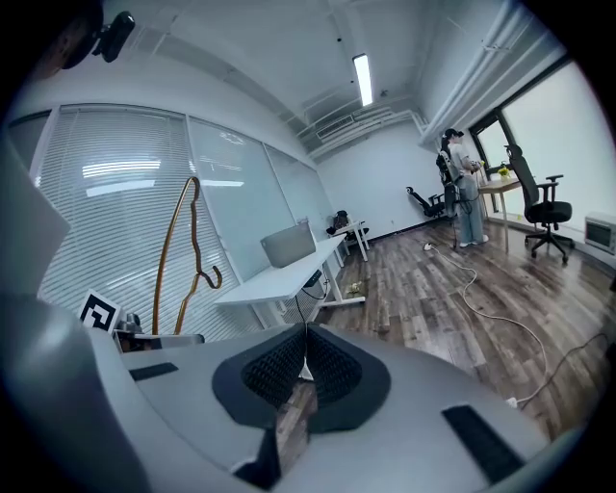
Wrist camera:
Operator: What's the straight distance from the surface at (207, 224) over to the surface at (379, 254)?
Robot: Approximately 2.82 meters.
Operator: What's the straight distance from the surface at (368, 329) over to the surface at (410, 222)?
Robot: Approximately 3.34 meters.
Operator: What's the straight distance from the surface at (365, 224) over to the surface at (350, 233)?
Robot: Approximately 0.53 meters.
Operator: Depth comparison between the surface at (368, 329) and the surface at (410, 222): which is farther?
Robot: That's the surface at (410, 222).
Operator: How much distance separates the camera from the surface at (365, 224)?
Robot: About 3.75 meters from the camera.
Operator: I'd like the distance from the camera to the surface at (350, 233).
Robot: The depth is 3.62 meters.
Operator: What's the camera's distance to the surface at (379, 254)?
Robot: 2.71 meters.
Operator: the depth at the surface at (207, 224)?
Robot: Approximately 0.89 meters.
